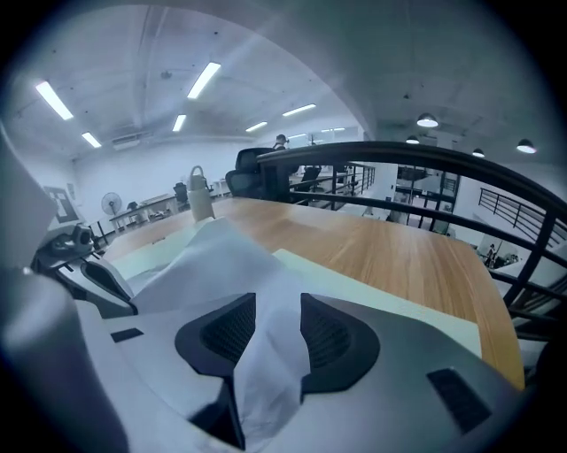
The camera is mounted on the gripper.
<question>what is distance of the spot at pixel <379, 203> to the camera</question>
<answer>47.5 centimeters or so.</answer>
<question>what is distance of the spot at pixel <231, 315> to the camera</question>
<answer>7.2 centimeters or so.</answer>
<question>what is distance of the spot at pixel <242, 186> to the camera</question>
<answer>96.8 centimeters or so.</answer>
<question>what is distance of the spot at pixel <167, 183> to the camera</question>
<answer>357.0 centimeters or so.</answer>
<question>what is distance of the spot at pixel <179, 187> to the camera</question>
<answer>369.1 centimeters or so.</answer>
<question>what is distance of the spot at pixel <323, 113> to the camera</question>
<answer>352.1 centimeters or so.</answer>
